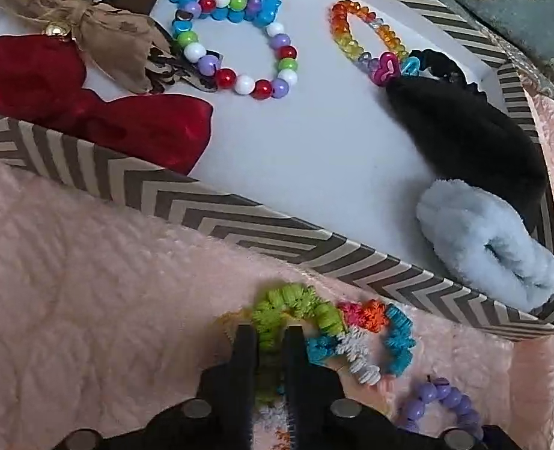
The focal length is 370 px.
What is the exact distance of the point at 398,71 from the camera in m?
0.20

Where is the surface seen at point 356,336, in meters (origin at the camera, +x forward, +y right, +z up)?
(0.135, 0.030, -0.042)

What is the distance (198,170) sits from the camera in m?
0.14

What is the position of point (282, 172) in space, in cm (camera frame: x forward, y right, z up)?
(15.3, 0.2, 2.2)

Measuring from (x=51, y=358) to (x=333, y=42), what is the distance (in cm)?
21.3

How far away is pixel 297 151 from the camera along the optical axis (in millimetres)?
160

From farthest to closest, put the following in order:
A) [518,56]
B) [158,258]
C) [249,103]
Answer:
[518,56] > [249,103] > [158,258]

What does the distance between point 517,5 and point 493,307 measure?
13.55 inches

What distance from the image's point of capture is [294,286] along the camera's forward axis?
0.432ft

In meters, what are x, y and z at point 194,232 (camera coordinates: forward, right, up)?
(0.129, -0.029, -0.002)

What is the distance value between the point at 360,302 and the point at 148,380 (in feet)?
0.28

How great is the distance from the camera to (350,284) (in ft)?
0.46

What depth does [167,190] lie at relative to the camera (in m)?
0.10

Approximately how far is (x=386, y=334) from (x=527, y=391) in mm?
103

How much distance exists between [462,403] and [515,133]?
0.13m

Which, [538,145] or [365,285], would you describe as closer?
[365,285]

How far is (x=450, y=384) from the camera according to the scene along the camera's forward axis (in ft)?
0.47

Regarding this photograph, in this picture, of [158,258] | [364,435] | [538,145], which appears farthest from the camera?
[538,145]

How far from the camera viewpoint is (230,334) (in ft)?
0.39

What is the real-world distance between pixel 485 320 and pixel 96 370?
0.519ft

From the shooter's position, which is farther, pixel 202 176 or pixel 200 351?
pixel 202 176

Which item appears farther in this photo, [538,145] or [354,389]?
[538,145]

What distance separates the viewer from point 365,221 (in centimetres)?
16.0
